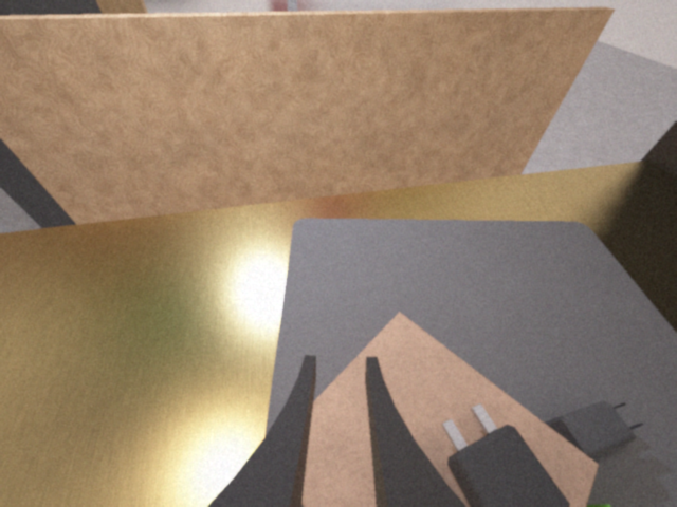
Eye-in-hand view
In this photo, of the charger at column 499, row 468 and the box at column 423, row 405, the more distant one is the box.
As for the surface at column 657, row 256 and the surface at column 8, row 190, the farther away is the surface at column 8, row 190.
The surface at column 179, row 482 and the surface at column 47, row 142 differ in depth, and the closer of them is the surface at column 179, row 482.
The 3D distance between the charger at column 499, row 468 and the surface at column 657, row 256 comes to 13.4 in.
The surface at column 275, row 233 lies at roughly 13.2 in from the camera.
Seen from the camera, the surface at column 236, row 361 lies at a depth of 9.4 in.
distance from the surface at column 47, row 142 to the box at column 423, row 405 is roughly 25.3 in
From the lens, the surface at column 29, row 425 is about 8.1 in away.
